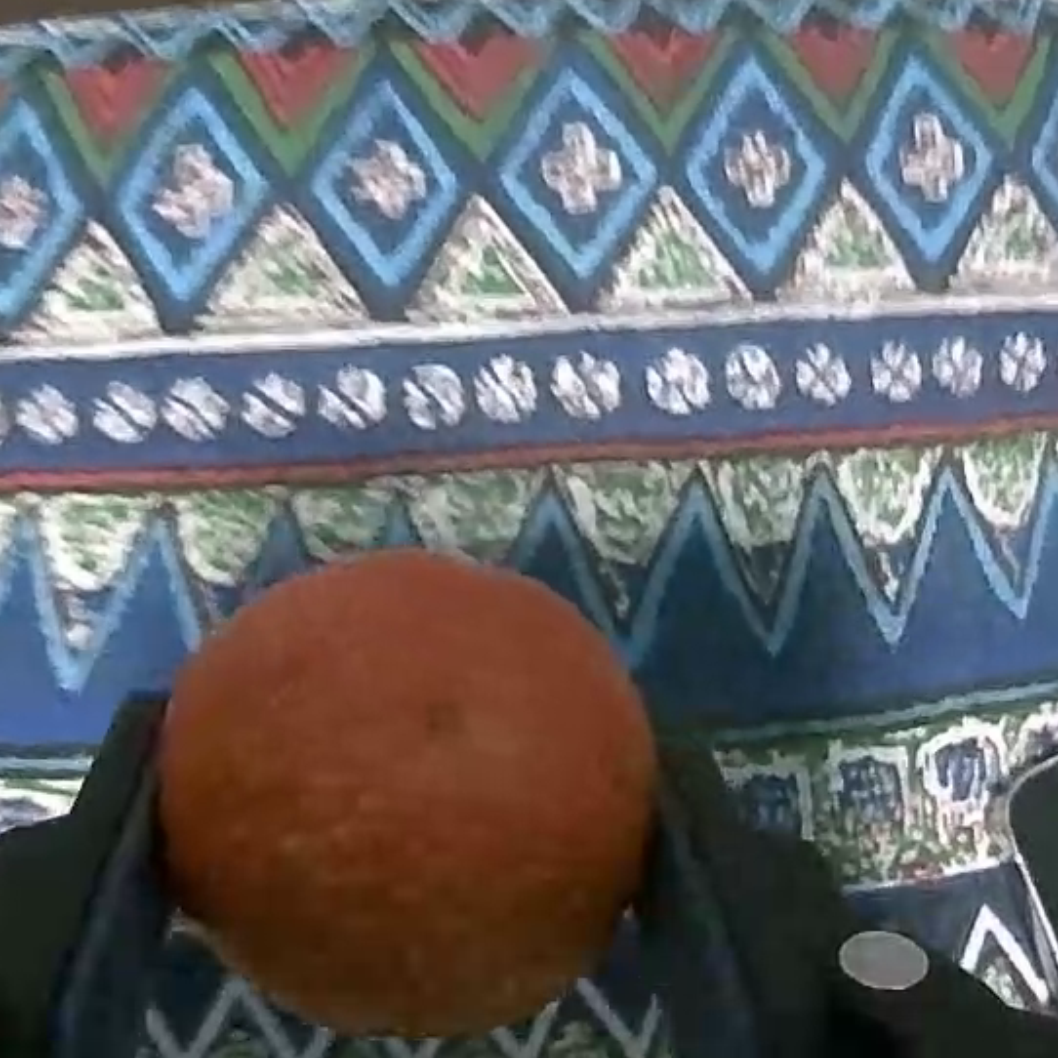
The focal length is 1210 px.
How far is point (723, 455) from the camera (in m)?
0.211
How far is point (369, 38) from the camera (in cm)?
22.9
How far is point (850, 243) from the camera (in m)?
0.218
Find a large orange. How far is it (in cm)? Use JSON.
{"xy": [405, 766], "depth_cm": 9.1}
